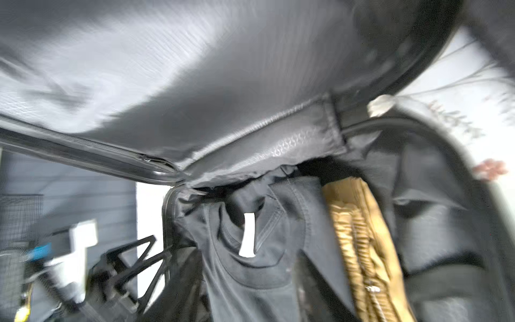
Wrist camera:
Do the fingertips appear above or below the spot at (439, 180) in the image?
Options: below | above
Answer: below
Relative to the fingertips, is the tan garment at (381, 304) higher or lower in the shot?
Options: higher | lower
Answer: lower
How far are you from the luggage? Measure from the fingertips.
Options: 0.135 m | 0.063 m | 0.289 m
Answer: 0.135 m
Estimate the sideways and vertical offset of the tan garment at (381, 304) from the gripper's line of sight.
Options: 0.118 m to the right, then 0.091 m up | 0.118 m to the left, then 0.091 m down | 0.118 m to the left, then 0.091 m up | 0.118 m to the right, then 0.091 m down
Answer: 0.118 m to the right, then 0.091 m down
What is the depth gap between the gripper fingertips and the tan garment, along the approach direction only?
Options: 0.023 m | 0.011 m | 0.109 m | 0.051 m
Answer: 0.023 m
